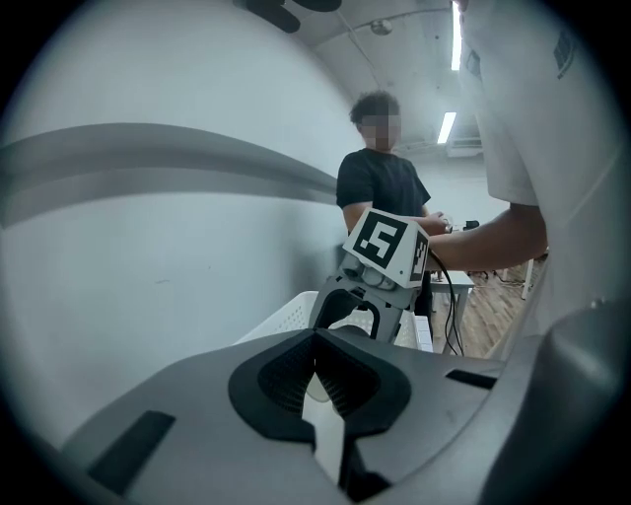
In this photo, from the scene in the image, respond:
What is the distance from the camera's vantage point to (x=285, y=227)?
0.805 m

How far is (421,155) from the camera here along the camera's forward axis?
107.10 inches

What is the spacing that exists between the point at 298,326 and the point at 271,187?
0.658 m

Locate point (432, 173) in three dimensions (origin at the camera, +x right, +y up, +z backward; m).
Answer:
(2.642, 1.844, -2.672)

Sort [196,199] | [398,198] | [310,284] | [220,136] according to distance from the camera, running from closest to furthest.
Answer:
[220,136]
[196,199]
[398,198]
[310,284]

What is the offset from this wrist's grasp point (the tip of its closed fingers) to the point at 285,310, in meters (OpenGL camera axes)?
(-0.079, -0.074, -0.204)

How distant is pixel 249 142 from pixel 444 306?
8.904ft

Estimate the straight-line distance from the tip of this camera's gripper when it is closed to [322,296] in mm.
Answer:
122

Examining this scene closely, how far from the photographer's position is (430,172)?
8.834ft

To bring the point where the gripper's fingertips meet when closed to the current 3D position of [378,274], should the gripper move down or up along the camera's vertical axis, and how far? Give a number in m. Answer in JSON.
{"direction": "up", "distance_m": 0.028}

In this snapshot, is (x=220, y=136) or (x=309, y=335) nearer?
(x=309, y=335)

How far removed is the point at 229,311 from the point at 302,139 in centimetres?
89.4

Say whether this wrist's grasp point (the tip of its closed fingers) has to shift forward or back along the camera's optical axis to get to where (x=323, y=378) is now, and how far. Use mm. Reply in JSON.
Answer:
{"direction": "back", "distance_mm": 20}

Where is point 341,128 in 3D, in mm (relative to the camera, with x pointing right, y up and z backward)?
(207, 1065, -1044)

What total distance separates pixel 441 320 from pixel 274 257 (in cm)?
207.9

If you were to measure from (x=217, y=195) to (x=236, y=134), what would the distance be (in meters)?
0.238

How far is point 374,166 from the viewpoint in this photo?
61.8 cm

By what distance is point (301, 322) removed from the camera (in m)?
0.358

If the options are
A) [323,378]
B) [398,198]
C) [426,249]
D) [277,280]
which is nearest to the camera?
[323,378]

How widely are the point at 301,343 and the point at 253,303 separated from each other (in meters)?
0.661

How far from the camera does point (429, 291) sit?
2.390 ft

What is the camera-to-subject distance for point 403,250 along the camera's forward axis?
13.7 centimetres

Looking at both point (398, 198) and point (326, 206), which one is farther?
point (326, 206)

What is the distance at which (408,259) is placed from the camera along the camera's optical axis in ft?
0.436

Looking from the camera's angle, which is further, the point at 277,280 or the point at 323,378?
the point at 277,280

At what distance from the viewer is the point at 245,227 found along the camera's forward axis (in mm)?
611

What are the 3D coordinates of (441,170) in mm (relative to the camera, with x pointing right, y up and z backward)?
(2829, 1900, -2550)
